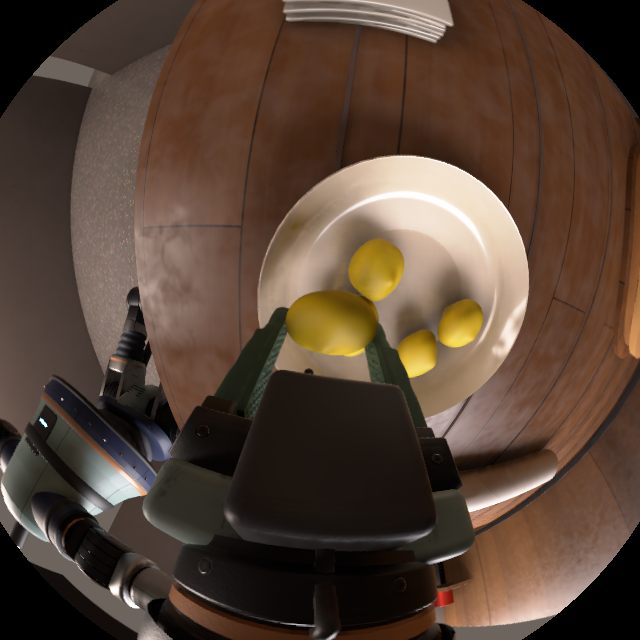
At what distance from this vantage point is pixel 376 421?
0.128 ft

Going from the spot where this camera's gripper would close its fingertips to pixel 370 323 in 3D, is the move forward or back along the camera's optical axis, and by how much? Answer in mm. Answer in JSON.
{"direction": "back", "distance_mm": 41}

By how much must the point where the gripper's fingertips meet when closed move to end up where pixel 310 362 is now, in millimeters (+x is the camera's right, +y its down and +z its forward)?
(-16, 41, 66)

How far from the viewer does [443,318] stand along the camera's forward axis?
19.9 centimetres

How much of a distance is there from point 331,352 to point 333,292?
0.04 m

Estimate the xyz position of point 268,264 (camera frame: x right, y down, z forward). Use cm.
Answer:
(-3.9, -4.2, 16.7)

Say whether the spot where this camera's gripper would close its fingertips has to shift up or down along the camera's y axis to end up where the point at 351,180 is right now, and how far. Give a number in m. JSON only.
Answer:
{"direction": "up", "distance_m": 0.106}

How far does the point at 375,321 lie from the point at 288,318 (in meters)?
0.05

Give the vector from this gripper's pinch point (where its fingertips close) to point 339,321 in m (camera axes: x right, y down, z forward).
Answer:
(0.005, -0.003, -0.047)

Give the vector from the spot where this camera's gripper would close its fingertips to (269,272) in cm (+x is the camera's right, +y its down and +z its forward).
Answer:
(-4.5, -4.0, 0.4)

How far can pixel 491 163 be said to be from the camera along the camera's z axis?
0.15 metres

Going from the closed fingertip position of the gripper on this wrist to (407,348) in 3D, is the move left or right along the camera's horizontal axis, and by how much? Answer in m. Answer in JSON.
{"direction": "right", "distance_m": 0.078}

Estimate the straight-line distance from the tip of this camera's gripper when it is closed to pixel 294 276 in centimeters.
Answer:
6.1

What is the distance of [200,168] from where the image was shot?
177 millimetres

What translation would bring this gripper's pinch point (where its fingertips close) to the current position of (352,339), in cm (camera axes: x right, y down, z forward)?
(1.3, 0.8, -4.0)

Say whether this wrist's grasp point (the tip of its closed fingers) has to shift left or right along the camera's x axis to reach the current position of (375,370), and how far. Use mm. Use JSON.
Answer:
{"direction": "right", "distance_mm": 25}

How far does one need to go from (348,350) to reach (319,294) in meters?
0.04

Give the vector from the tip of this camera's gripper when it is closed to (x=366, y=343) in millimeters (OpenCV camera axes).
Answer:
(22, 11, -34)

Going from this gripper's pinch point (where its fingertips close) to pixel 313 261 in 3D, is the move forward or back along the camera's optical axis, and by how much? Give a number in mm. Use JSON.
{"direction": "forward", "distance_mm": 33}

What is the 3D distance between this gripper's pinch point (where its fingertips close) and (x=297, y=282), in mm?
60
